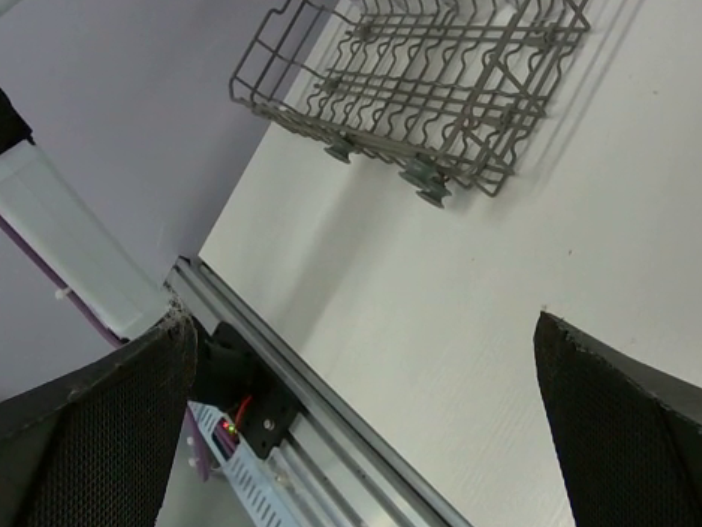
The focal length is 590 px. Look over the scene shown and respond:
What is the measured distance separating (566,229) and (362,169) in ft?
0.886

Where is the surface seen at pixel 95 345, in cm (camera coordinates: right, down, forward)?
(-37.9, 12.0, 88.0)

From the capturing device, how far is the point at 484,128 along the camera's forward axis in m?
0.539

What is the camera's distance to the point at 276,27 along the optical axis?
0.850 meters

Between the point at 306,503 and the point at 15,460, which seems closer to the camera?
the point at 15,460

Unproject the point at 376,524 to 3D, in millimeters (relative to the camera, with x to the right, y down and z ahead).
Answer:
(21, 208, 469)

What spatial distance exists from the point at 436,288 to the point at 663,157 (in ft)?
0.678

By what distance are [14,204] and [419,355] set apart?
1.137ft

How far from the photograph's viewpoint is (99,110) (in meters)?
0.768

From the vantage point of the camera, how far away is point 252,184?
0.816 metres

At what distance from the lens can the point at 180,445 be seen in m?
0.709

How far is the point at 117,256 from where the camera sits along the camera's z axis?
52.0 cm

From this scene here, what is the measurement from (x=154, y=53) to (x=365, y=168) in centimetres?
35.4

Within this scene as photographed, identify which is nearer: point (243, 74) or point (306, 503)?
point (306, 503)

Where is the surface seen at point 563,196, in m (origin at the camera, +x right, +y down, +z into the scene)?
(0.167, -0.052, 0.452)

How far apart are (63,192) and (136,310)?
12.1 cm

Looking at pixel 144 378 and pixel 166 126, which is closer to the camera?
pixel 144 378

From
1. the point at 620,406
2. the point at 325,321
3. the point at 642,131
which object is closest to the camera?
the point at 620,406

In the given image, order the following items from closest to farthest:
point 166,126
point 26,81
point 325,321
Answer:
point 325,321 < point 26,81 < point 166,126

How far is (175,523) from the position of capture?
0.658 meters

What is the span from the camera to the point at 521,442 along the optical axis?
0.408 m

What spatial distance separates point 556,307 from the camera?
1.391 feet

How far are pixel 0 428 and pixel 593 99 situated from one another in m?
0.479
